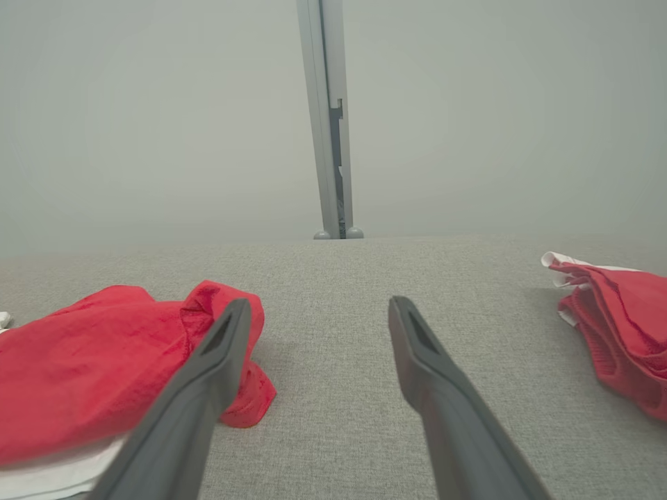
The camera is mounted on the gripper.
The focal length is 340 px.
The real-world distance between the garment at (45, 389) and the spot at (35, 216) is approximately 0.828 m.
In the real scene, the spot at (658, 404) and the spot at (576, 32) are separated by 0.604 m, point to point.
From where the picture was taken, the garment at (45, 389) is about 0.229 m away.
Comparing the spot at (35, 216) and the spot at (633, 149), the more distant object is the spot at (35, 216).
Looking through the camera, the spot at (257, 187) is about 0.747 m away.
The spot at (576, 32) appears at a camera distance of 0.572 m.
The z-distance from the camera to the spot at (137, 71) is 0.649 m.
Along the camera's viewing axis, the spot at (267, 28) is 0.606 m out.
